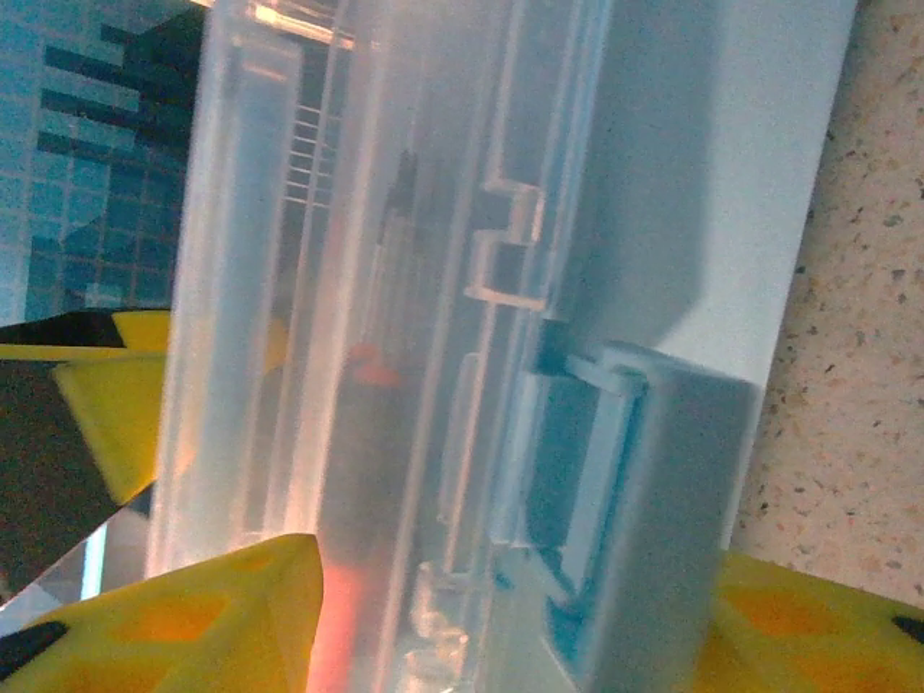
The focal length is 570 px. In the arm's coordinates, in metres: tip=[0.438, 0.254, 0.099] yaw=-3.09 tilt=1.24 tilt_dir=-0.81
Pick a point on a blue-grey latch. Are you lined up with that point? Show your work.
Blue-grey latch: pixel (641, 477)
Spot straight below the gripper: (799, 556)
Offset right in the picture ≈ 0.048 m (measured in the arm's xy plane; from this camera angle, the point appears left of the landing spot)
Offset up in the picture ≈ 0.008 m
Picture right, in the arm's axes = (cos(yaw), sin(yaw)) = (cos(-3.09), sin(-3.09)) = (-0.999, -0.052)
Picture up, in the arm's axes = (-sin(yaw), cos(yaw)) = (0.052, -0.999)
Move = offset right * picture right + offset up * picture up = 0.048 * (-0.999, -0.052) + 0.008 * (0.052, -0.999) = (-0.048, -0.010) m
New position = tip + move = (0.438, 0.254) + (-0.048, -0.010) = (0.390, 0.244) m
Distance to move = sqrt((-0.048)^2 + (-0.010)^2) = 0.049 m
Lined up (within 0.02 m)? 0.049 >= 0.02, so no
